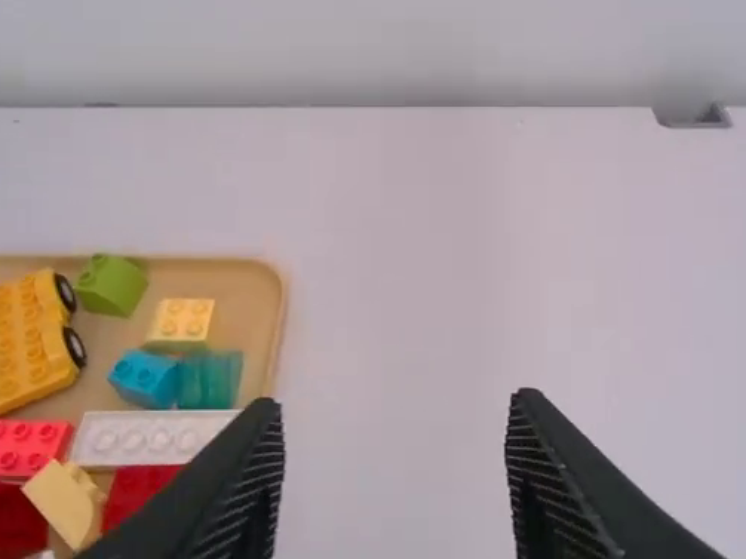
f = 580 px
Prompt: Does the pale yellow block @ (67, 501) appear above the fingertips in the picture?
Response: No.

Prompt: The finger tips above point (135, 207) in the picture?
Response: No.

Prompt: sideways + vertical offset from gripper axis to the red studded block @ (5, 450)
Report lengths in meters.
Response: Shift 0.221m left and 0.191m down.

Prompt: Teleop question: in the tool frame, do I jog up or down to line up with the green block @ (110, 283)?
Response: It's down in the gripper's frame.

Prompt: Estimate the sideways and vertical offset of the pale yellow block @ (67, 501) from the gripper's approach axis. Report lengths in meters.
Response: Move the gripper 0.164m left and 0.183m down.

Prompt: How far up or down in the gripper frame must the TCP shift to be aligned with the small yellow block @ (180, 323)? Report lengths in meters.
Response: It's 0.155m down.

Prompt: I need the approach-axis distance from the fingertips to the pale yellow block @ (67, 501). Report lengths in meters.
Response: 0.125m from the fingertips.

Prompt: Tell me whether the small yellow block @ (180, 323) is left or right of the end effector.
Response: Left, that's it.

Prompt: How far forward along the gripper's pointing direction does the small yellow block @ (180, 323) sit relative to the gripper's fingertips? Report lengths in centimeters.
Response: Still 23.3cm.

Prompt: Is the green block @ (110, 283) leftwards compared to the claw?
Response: Yes

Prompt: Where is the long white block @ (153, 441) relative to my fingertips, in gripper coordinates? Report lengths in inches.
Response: Go 5.4in left, 7.4in down and 6.6in forward.

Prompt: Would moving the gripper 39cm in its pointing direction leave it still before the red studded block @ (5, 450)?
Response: No

